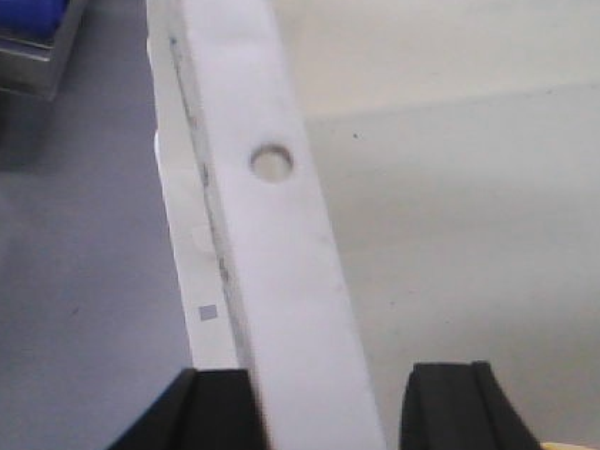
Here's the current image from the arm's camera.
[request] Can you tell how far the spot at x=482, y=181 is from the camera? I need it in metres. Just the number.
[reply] 0.336
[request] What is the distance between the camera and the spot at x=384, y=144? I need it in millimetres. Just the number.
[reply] 331
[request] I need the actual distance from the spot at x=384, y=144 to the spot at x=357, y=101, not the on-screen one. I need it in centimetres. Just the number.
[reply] 3.0
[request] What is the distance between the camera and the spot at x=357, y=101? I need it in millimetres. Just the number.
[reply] 310
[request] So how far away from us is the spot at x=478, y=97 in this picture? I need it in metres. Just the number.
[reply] 0.312
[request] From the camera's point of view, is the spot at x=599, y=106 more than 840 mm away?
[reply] No
